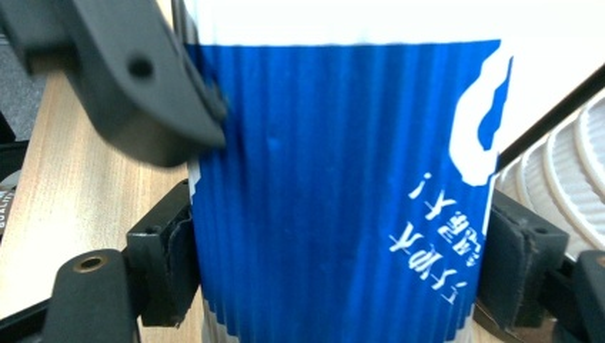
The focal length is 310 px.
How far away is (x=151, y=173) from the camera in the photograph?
0.585 feet

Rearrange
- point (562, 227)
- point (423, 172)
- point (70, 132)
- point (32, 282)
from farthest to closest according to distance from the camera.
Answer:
1. point (70, 132)
2. point (32, 282)
3. point (562, 227)
4. point (423, 172)

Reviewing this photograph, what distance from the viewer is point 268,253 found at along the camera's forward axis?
2.20 inches

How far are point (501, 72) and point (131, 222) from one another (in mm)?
170

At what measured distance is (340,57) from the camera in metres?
0.043

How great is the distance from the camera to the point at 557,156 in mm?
119

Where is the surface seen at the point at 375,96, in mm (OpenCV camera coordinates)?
(11, -11, 45)

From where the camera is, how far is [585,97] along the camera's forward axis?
110 millimetres

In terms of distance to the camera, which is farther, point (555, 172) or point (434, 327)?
point (555, 172)

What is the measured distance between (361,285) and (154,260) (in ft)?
0.140

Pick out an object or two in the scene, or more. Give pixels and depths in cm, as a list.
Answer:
- cup [336,187]: 5.0 cm

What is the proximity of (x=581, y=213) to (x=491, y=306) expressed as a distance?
0.064m

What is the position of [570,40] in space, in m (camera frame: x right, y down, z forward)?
(0.277, -0.135, 0.319)

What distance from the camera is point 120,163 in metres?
0.179

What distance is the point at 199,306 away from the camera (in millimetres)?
141

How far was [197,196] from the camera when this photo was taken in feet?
0.205

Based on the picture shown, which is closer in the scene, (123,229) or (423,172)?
(423,172)
